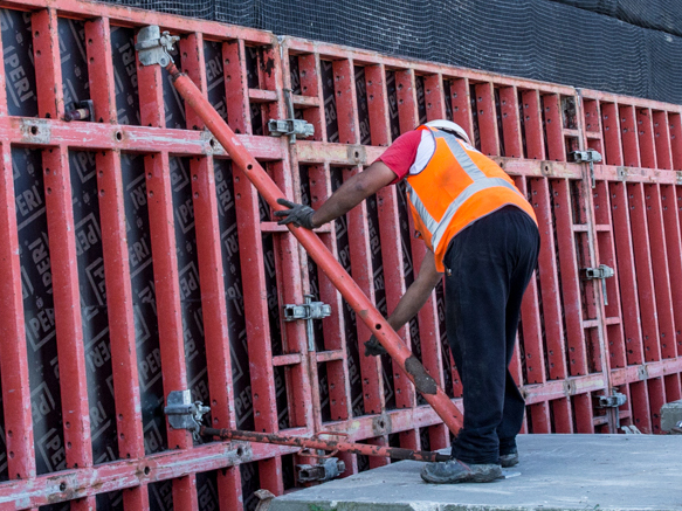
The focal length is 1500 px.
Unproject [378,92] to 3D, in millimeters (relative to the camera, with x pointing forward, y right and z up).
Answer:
(7339, 182, 793)

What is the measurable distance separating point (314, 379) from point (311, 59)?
1.50 m

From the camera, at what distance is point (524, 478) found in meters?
5.41

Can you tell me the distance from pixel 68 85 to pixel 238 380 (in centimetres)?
141

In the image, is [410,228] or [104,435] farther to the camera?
[410,228]

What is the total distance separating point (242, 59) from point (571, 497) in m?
2.51

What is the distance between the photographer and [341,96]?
278 inches

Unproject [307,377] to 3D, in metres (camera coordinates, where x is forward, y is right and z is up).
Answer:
(6.33, -0.14, -0.51)

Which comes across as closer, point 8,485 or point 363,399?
point 8,485

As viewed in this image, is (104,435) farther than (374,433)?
No

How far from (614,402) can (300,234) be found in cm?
335

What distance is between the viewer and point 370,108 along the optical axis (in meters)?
7.35

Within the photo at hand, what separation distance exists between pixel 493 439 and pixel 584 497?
0.61 meters

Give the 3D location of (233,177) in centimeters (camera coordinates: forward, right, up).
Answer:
(629, -45, 33)

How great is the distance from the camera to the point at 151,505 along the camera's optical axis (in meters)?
5.69

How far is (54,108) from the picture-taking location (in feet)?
17.7

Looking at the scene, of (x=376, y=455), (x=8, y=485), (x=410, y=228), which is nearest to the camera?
(x=8, y=485)

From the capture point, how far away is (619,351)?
892cm

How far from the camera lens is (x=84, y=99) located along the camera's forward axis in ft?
18.7

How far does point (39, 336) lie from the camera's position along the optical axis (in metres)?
5.43

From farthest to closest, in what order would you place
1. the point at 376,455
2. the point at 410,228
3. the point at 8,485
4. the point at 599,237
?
1. the point at 599,237
2. the point at 410,228
3. the point at 376,455
4. the point at 8,485

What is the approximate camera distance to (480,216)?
5.37 metres

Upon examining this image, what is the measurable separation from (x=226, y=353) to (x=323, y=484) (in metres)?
0.77
